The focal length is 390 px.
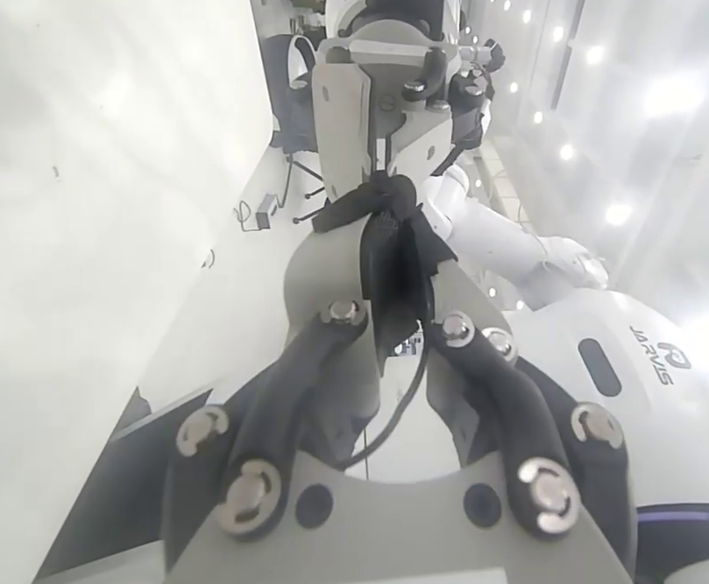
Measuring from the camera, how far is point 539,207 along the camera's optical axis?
17.561 ft

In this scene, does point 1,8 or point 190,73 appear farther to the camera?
point 190,73

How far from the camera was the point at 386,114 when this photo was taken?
0.17 meters

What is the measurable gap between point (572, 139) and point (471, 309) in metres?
6.24

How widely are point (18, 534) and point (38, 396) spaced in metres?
0.09

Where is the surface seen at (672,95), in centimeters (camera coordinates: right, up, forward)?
(346.3, 211.9, 350.7)

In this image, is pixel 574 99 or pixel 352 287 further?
pixel 574 99

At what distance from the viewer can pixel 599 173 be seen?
183.23 inches

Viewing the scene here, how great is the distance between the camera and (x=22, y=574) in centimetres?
34.3

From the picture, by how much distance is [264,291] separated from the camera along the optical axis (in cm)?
277.7

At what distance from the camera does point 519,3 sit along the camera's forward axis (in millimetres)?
5032

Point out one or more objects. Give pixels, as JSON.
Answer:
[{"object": "thin strap", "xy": [414, 386]}]

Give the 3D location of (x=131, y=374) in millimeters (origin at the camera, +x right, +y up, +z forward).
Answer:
(-209, -72, 434)

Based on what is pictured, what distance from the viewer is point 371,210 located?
12.0 cm

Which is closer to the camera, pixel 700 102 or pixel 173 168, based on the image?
pixel 173 168

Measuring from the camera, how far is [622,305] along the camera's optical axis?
0.46 m

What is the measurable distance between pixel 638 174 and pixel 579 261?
4.90 m

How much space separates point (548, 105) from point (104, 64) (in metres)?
6.60
